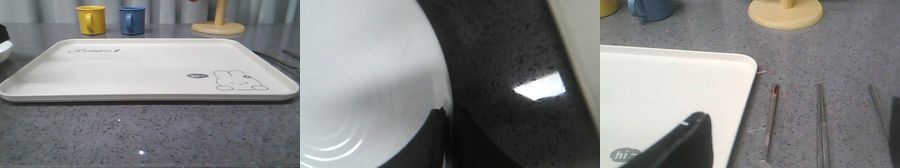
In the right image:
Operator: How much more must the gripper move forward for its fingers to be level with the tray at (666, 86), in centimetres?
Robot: It's 27.9 cm.
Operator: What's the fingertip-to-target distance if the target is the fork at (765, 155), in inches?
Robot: approx 9.4 in
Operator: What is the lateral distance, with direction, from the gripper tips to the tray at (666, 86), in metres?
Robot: Estimate: 0.181 m left.
